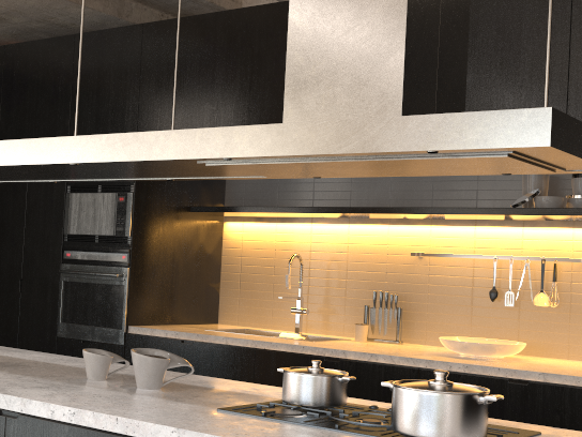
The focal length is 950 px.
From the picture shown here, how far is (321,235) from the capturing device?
6.74 meters

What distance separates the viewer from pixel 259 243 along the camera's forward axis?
23.1ft

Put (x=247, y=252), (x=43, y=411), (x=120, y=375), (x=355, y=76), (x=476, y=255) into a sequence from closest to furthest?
(x=355, y=76)
(x=43, y=411)
(x=120, y=375)
(x=476, y=255)
(x=247, y=252)

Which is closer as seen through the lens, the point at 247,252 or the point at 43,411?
the point at 43,411

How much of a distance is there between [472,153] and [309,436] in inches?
33.2

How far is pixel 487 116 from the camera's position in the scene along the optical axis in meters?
2.31

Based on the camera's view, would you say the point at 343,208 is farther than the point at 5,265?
No

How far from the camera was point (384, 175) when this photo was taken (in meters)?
2.94

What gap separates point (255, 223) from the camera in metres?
7.07

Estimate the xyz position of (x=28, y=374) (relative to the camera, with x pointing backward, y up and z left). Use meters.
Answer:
(-3.43, -0.57, 0.97)

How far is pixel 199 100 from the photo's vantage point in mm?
6139

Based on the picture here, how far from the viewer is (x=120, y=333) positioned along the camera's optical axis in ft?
20.9

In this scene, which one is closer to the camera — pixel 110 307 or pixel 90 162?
pixel 90 162

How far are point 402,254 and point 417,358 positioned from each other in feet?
4.26

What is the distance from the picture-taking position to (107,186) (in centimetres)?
656

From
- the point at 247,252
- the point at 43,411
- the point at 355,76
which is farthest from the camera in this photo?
the point at 247,252

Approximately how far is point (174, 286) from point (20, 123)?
175 cm

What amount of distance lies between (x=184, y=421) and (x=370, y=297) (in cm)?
396

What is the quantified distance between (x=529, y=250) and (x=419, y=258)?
2.39 feet

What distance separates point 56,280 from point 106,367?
11.7 feet

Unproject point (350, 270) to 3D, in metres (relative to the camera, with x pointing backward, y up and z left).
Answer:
(-6.59, -0.36, -0.41)

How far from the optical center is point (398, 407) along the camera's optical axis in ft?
8.32

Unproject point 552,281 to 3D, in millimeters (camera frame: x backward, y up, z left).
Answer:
(-5804, -377, -1563)
